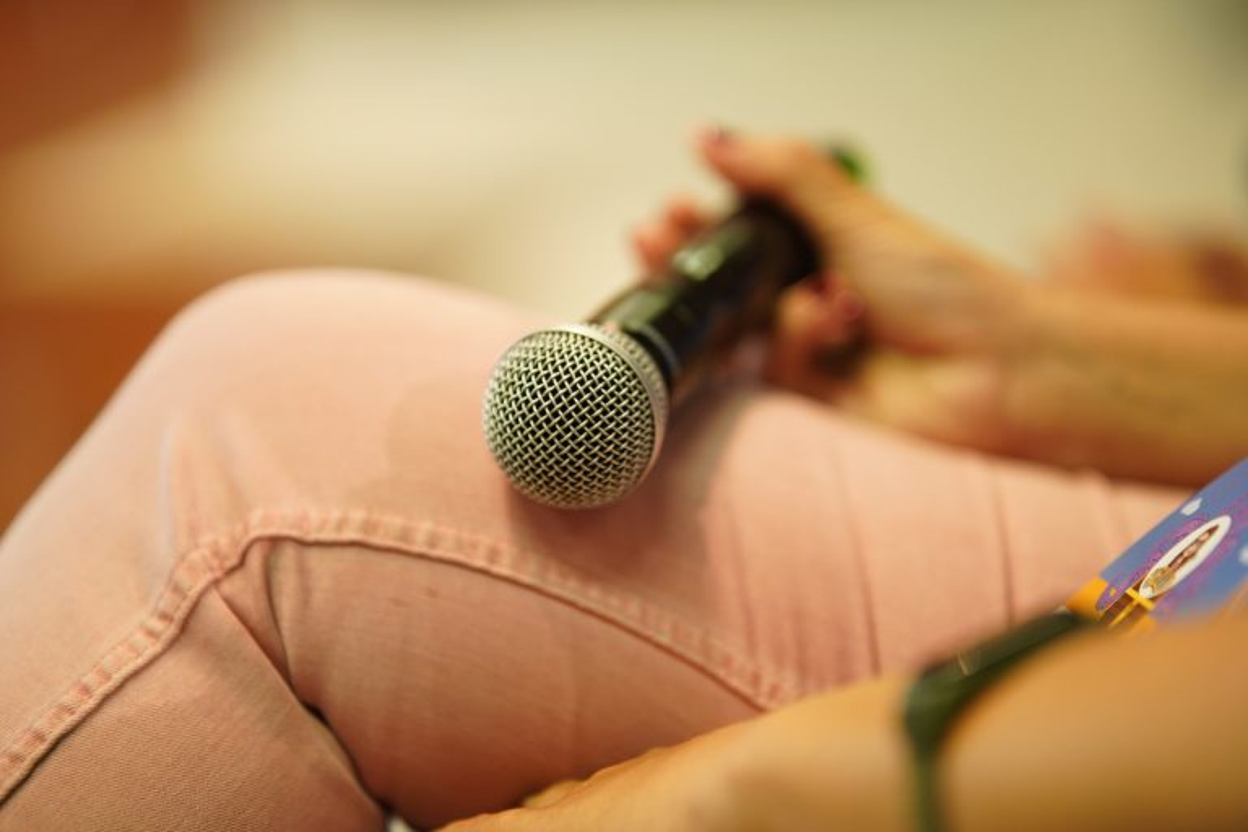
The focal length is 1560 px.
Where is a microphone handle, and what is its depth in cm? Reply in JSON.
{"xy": [714, 290], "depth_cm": 51.5}
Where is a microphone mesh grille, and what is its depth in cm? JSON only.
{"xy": [576, 415], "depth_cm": 41.1}
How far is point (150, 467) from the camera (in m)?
0.440
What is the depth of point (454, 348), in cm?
47.1
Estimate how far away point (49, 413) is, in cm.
77.1
